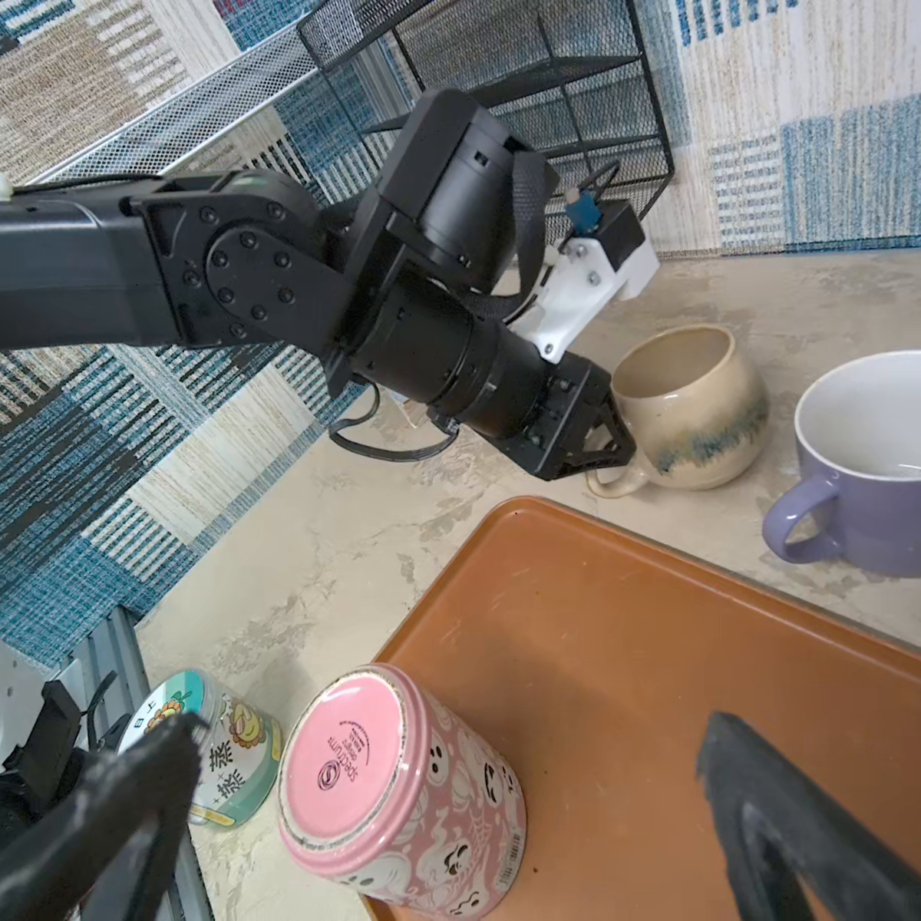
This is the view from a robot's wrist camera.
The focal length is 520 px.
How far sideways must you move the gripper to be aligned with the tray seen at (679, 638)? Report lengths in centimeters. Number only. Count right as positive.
14.4

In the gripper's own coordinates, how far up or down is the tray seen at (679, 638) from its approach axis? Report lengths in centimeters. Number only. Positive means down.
15.1

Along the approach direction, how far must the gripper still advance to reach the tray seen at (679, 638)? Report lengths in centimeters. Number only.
17.4

